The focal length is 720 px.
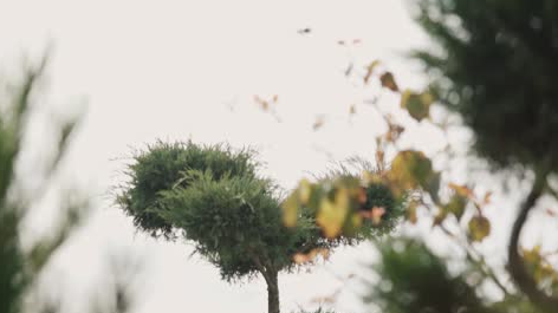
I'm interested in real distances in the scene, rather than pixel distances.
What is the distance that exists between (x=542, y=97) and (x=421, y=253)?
953 millimetres

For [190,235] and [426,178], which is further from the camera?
[190,235]

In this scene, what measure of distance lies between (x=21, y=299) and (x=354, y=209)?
169 centimetres

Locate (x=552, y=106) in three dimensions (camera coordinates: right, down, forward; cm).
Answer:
(120, -22, 317)

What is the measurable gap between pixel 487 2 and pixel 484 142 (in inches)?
24.9

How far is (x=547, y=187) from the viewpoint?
10.8 ft

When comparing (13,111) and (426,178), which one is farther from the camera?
(426,178)

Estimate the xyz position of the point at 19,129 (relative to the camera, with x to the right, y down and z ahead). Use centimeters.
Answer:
(-106, -11, 289)

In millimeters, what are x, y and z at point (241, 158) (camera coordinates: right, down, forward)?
(-547, 34, 10476)

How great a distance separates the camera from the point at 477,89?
10.7 ft

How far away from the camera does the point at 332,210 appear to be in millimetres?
3333

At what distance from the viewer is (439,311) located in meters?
3.55

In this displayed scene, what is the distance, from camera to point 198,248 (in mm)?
9657

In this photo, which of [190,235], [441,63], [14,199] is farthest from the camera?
[190,235]

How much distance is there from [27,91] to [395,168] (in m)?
1.92

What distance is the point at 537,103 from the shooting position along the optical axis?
10.5 feet

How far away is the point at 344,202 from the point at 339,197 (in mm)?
34

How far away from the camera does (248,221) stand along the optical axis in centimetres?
907

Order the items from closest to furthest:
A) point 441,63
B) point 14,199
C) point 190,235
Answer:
point 14,199
point 441,63
point 190,235

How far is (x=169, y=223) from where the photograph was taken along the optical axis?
10583 mm

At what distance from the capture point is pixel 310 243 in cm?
1056

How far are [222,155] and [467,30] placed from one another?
737 cm
